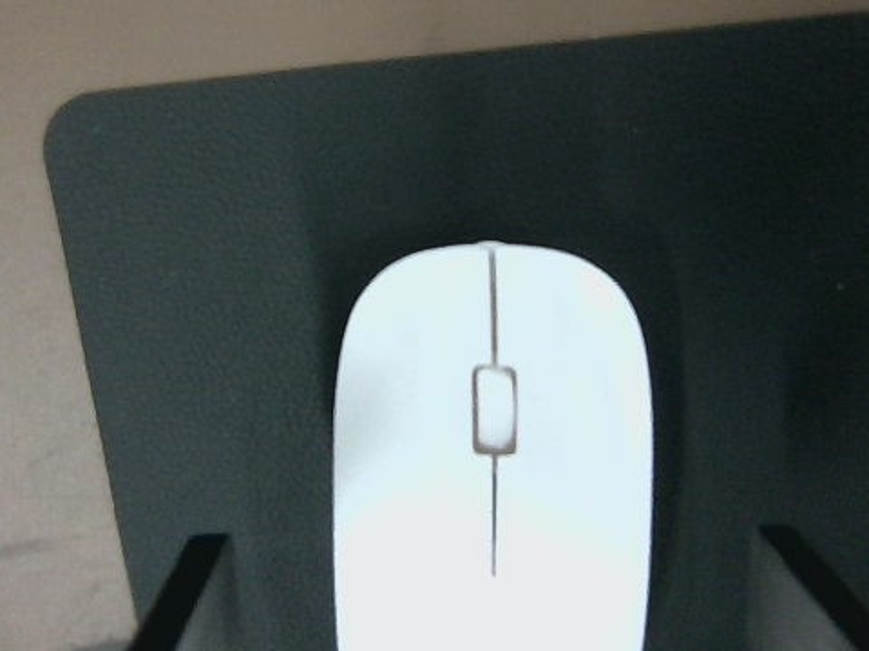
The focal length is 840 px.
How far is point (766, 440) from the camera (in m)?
0.171
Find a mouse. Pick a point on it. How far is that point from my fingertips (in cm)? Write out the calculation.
Where the fingertips would meet: pixel (485, 548), depth ≈ 16.0 cm
Mouse: pixel (495, 434), depth ≈ 15.1 cm
Forward = object depth − fingertip depth = 15.1 − 16.0 = -0.9 cm
Right of the fingertips ≈ 0.1 cm
Down from the fingertips ≈ -2.4 cm
Total distance = √(forward² + right² + down²) = √((-0.9)² + 0.1² + (-2.4)²) = 2.6 cm
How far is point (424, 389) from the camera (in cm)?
15.1
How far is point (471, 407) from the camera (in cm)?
15.0
